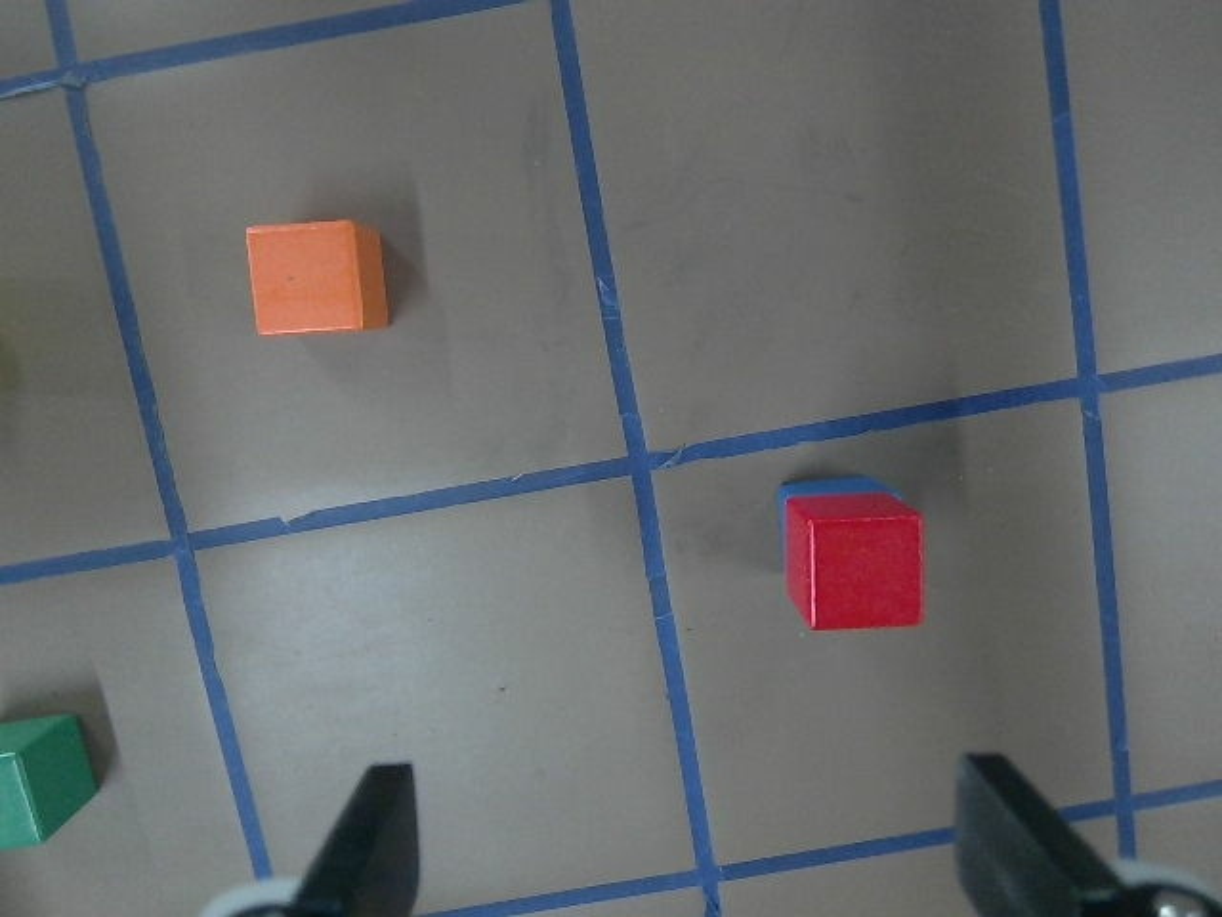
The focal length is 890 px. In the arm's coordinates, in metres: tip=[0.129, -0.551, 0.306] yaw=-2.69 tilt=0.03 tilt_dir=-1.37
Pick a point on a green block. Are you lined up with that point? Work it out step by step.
Green block: pixel (48, 784)
Spot straight below the gripper: (635, 518)
Offset right in the image ≈ -0.304 m
Offset up in the image ≈ -0.128 m
Image right, in the arm's axes = (cos(yaw), sin(yaw)) = (cos(-2.69), sin(-2.69)) = (-0.900, -0.436)
Image up, in the arm's axes = (-sin(yaw), cos(yaw)) = (0.436, -0.900)
Move = offset right · image right + offset up · image up = -0.304 · (-0.900, -0.436) + (-0.128) · (0.436, -0.900) = (0.218, 0.248) m
New position = tip + move = (0.129, -0.551) + (0.218, 0.248) = (0.347, -0.303) m
Length of the move = √(0.218² + 0.248²) = 0.330 m
Lined up (within 0.02 m)? 0.330 ≥ 0.02, so no
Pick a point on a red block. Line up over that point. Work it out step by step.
Red block: pixel (854, 549)
Spot straight below the gripper: (635, 518)
Offset right in the image ≈ 0.091 m
Offset up in the image ≈ -0.001 m
Image right, in the arm's axes = (cos(yaw), sin(yaw)) = (cos(-2.69), sin(-2.69)) = (-0.900, -0.436)
Image up, in the arm's axes = (-sin(yaw), cos(yaw)) = (0.436, -0.900)
Move = offset right · image right + offset up · image up = 0.091 · (-0.900, -0.436) + (-0.001) · (0.436, -0.900) = (-0.082, -0.039) m
New position = tip + move = (0.129, -0.551) + (-0.082, -0.039) = (0.047, -0.590) m
Length of the move = √((-0.082)² + (-0.039)²) = 0.091 m
Lined up before the move (within 0.02 m)? 0.091 ≥ 0.02, so no
